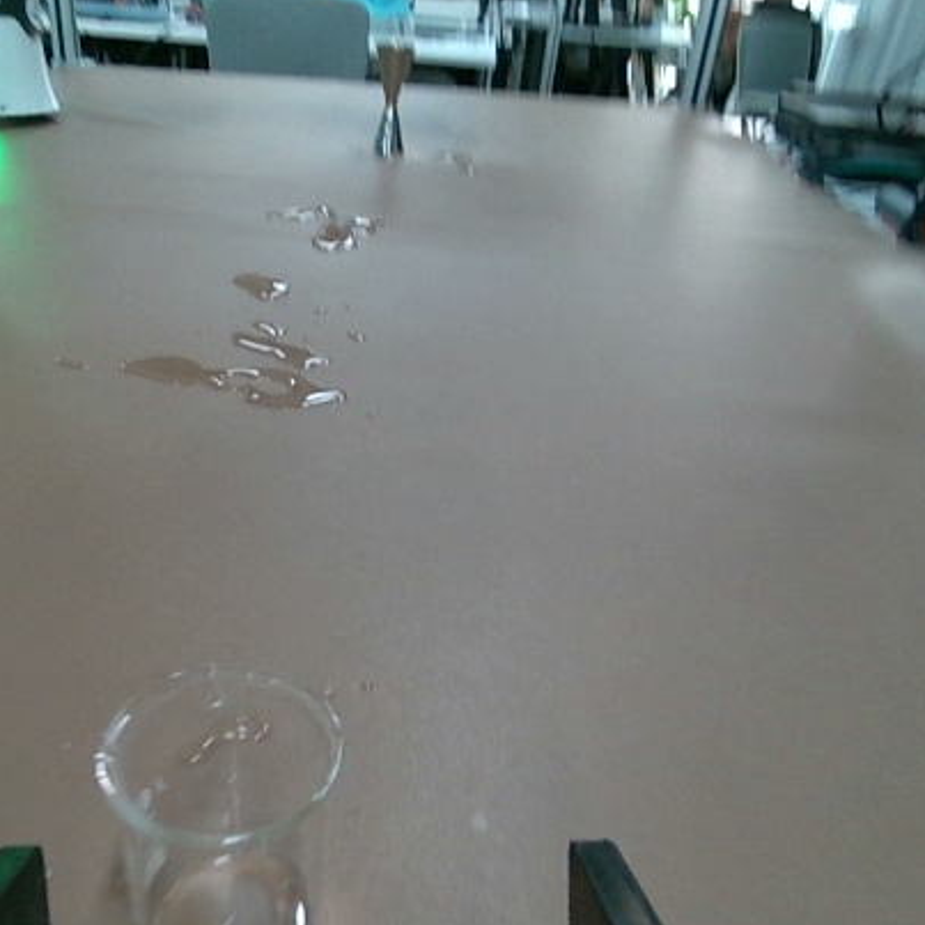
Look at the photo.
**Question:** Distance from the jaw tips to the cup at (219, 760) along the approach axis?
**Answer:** 94mm

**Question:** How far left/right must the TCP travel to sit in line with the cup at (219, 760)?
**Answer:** Left 32mm

